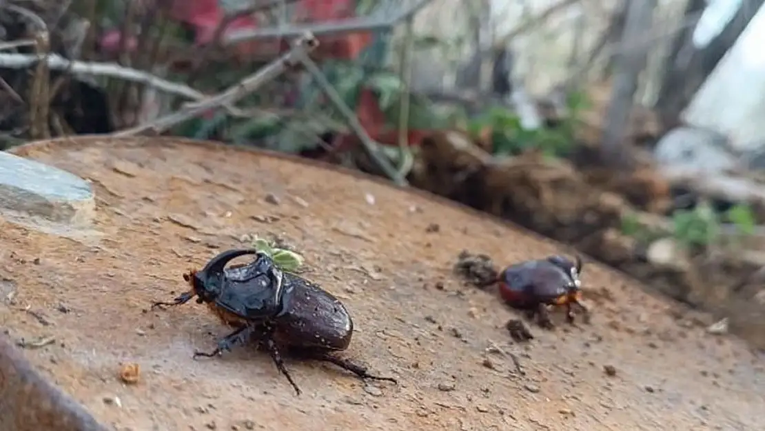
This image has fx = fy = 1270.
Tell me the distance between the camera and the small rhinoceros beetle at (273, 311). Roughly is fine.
257mm
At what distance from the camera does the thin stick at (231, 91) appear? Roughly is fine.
363mm
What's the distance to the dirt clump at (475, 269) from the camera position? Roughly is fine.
319mm
